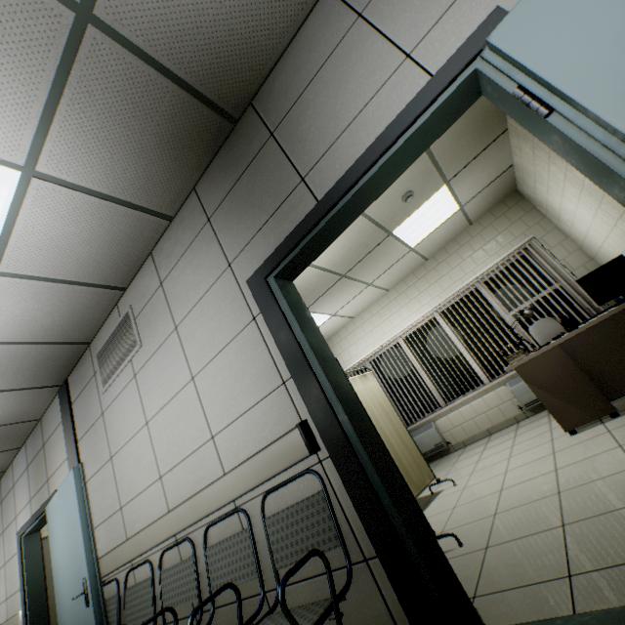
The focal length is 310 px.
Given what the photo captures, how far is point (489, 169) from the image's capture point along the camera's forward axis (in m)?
4.59

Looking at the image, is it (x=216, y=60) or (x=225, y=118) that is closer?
(x=216, y=60)

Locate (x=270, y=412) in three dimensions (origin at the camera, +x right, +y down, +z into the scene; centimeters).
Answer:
(-26, 63, 197)

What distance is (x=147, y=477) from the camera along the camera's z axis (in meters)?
2.76

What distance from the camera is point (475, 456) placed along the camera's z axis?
465 cm

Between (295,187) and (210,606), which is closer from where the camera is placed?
(295,187)

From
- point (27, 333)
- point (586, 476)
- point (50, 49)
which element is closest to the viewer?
point (50, 49)

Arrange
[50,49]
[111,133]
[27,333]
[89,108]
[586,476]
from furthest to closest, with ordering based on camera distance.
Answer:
[27,333] > [586,476] > [111,133] > [89,108] > [50,49]

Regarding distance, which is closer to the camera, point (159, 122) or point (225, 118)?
point (159, 122)

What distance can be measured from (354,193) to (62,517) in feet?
14.7

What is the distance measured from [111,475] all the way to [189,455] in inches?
55.3

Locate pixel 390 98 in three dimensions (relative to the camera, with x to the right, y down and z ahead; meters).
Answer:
(0.41, -1.13, 1.65)

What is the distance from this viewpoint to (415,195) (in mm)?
4266

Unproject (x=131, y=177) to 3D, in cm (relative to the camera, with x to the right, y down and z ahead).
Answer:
(-135, -101, 233)

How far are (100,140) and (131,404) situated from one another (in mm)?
2279

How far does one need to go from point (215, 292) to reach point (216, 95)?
1361 mm

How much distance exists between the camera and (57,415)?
13.8ft

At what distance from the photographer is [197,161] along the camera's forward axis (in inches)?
97.0

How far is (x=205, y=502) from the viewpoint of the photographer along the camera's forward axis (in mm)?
2209

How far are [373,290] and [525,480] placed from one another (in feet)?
13.6

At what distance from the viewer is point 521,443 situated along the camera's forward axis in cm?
397

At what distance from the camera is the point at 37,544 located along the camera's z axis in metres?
4.71

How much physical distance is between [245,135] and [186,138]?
430 millimetres
